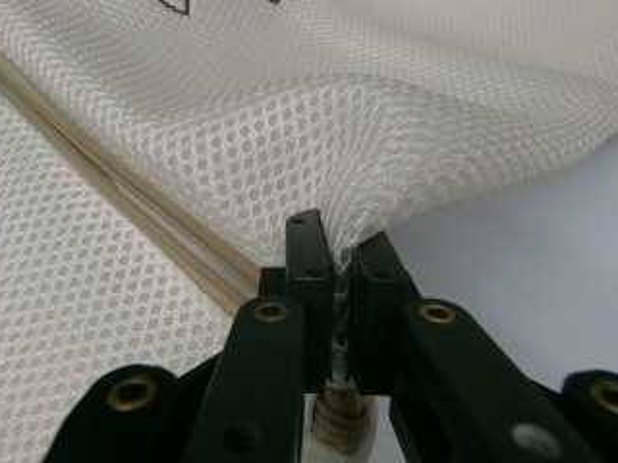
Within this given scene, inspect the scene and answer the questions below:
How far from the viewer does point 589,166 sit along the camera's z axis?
0.666ft

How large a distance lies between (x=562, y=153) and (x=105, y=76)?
0.16m

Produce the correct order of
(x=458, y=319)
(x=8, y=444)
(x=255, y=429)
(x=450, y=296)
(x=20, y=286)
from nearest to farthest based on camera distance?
(x=255, y=429), (x=458, y=319), (x=8, y=444), (x=20, y=286), (x=450, y=296)

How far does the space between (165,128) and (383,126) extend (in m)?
0.07

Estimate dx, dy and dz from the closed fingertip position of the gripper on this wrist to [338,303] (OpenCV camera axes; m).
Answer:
(0.002, 0.009, -0.022)

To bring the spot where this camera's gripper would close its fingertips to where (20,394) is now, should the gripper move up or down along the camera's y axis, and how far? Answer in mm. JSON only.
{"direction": "down", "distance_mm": 36}

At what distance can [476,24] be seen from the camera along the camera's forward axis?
0.25 m

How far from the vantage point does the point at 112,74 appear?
163 mm

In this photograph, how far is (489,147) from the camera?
0.350ft

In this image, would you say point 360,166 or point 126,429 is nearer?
point 126,429

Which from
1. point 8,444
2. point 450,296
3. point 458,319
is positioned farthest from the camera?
point 450,296

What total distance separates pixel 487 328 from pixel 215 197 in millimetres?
130

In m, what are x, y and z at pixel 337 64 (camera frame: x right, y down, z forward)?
(0.014, -0.088, 0.220)

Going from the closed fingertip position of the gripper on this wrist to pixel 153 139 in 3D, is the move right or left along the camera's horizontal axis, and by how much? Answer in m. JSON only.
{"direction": "left", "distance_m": 0.052}

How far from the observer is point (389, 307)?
3.05 inches

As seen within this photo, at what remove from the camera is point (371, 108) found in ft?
0.36

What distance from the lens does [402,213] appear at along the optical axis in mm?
98

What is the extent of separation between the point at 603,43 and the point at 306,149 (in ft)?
0.69

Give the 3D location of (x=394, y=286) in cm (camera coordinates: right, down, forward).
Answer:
(1.6, 1.0, 7.7)

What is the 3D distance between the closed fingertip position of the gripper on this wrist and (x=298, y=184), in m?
0.02

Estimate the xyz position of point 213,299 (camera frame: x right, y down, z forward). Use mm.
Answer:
(-26, 19, 113)

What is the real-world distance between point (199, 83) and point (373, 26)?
0.12m

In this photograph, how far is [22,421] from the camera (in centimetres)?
10.1

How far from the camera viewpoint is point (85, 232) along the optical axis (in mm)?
133

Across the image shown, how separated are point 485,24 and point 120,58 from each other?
0.20 metres

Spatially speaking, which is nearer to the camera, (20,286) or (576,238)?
(20,286)

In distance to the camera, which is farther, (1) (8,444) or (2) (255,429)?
(1) (8,444)
